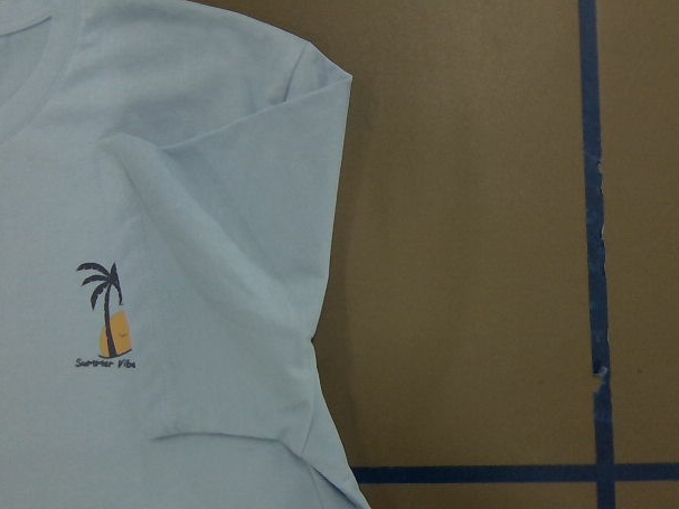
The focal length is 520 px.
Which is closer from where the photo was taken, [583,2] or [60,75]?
[583,2]

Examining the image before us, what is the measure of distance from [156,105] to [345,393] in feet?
0.683

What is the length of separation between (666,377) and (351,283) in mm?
185

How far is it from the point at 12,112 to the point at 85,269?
0.109 m

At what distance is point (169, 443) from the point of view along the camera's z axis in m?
0.306

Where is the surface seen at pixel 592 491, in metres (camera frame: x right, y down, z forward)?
(0.143, 0.134, 0.291)

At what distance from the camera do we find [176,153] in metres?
0.315

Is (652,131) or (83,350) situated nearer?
(652,131)

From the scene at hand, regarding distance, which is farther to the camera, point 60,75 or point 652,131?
point 60,75

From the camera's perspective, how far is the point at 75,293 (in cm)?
31.8

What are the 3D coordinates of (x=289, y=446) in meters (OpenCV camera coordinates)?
(-0.029, 0.111, 0.301)

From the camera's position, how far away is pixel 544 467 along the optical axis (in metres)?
0.294

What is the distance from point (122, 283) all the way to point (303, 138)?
0.462ft

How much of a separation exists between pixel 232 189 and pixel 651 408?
0.895ft

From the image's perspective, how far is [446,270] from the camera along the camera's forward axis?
0.988ft

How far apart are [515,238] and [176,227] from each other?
20.1 centimetres

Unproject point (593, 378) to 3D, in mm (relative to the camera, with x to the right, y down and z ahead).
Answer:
(144, 71, 293)

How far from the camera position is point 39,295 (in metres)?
0.319

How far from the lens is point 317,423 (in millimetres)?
296

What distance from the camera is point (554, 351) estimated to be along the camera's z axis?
0.967 feet

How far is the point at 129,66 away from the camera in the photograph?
31.8 cm
